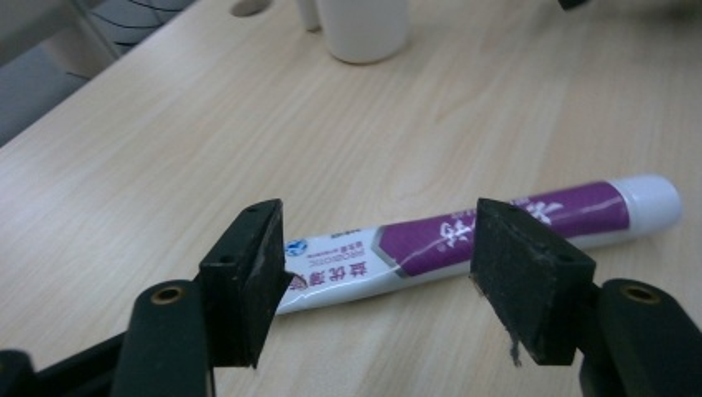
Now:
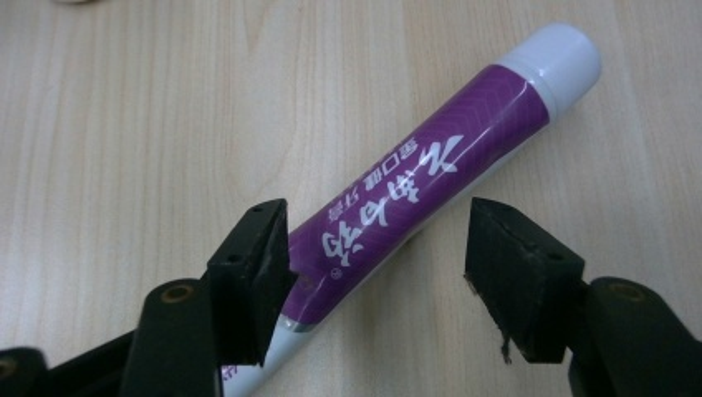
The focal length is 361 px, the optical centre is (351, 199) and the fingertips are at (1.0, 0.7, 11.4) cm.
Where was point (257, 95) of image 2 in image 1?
[425, 149]
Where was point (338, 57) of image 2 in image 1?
[491, 148]
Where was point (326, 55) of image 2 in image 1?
[484, 144]
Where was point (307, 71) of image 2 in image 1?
[466, 149]
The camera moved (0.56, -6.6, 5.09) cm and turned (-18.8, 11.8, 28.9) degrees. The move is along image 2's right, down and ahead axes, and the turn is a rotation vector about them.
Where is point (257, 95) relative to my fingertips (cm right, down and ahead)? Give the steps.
Match in image 1: (425, 149)
Lens distortion: small
Corrected for the turn = (425, 149) rotated by (18.8, -11.8, -28.9) degrees = (288, 9)
Shift in y = 9 - 95 = -86 px
Pixels from centre = 9 - 199 = -190 px
Depth = (focal length × move down - pixels from centre × move ahead) / shift = (361 × (-6.6) - (-190) × 5.09) / (-86) = (-2382.6 - (-967.1)) / (-86) = -1415.5 / (-86) = 16.5 cm
Right of the camera = (x - centre x) × depth / focal length = (257 - 351) × 16.5 / 361 = -4.3 cm
Down from the camera = (y - centre y) × depth / focal length = (95 - 199) × 16.5 / 361 = -4.8 cm
Offset = (right, down, depth) - fingertips = (-4.3, -4.8, 16.5) - (1.0, 0.7, 11.4) = (-5.3, -5.5, 5.1) cm
Between the fingers? no
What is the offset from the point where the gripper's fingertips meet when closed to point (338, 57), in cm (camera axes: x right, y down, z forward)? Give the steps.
Match in image 1: (491, 148)
Lens distortion: small
Corrected for the turn = (491, 148) rotated by (18.8, -11.8, -28.9) degrees = (350, -24)
Shift in y = -24 - 57 = -81 px
Pixels from centre = -24 - 199 = -223 px
Depth = (focal length × move down - pixels from centre × move ahead) / shift = (361 × (-6.6) - (-223) × 5.09) / (-81) = (-2382.6 - (-1135.07)) / (-81) = -1247.53 / (-81) = 15.4 cm
Right of the camera = (x - centre x) × depth / focal length = (338 - 351) × 15.4 / 361 = -0.6 cm
Down from the camera = (y - centre y) × depth / focal length = (57 - 199) × 15.4 / 361 = -6.1 cm
Offset = (right, down, depth) - fingertips = (-0.6, -6.1, 15.4) - (1.0, 0.7, 11.4) = (-1.6, -6.8, 4.0) cm
Between the fingers? no
